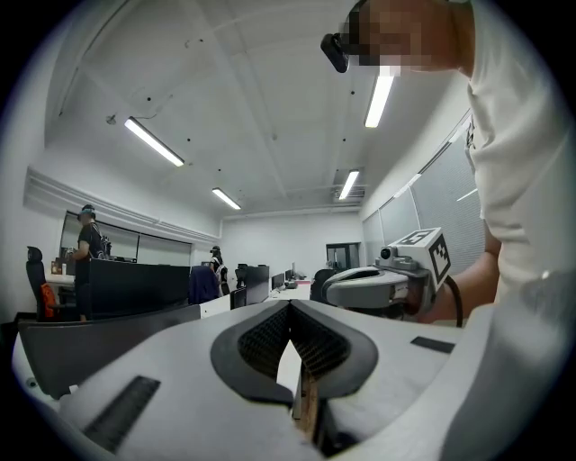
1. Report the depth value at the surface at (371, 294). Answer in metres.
0.13 m
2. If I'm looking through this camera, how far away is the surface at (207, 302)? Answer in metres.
1.45 m
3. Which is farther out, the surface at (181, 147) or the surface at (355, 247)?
the surface at (355, 247)
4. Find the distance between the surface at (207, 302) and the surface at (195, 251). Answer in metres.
3.38 m
